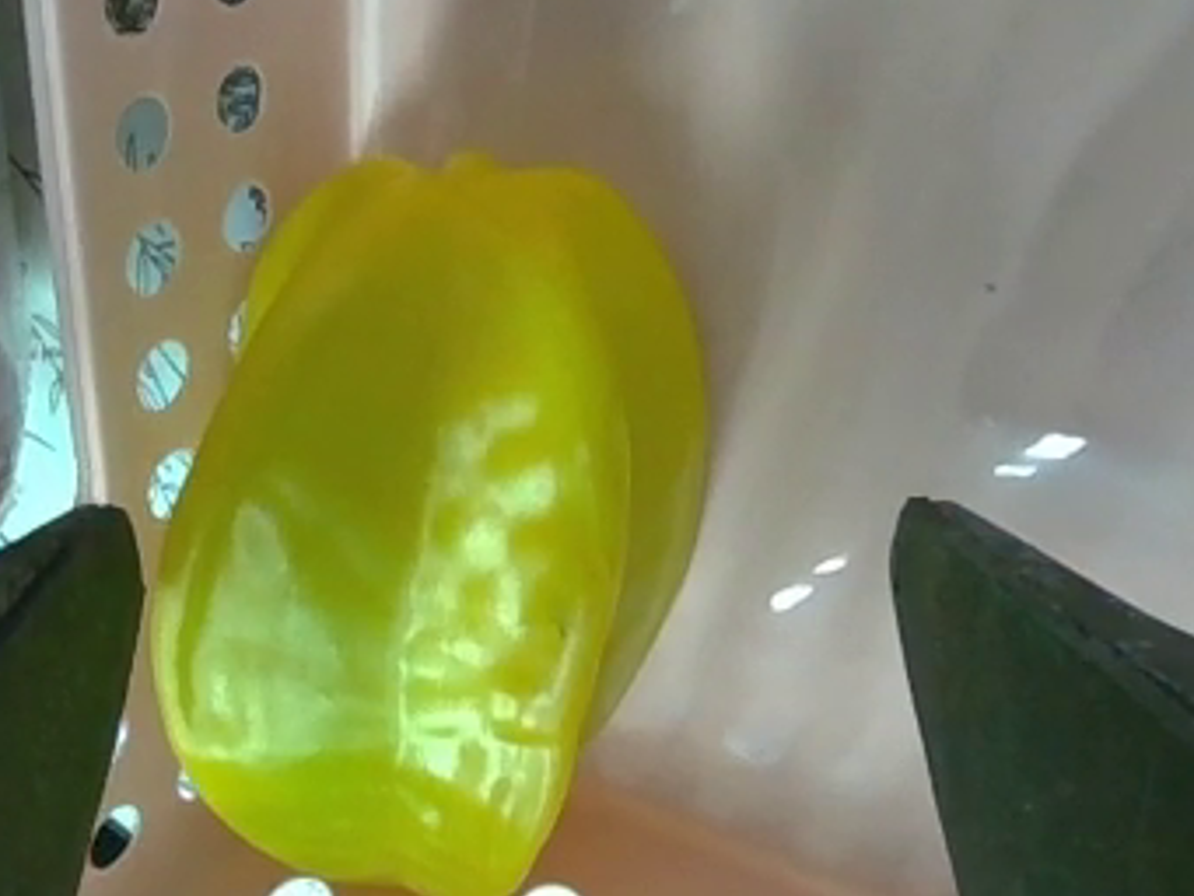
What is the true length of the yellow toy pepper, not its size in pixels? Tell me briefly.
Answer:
Around 8.6 cm, longest side.
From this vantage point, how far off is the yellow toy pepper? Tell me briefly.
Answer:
Roughly 15.4 cm.
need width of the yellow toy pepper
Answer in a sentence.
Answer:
It's about 5.6 cm across.
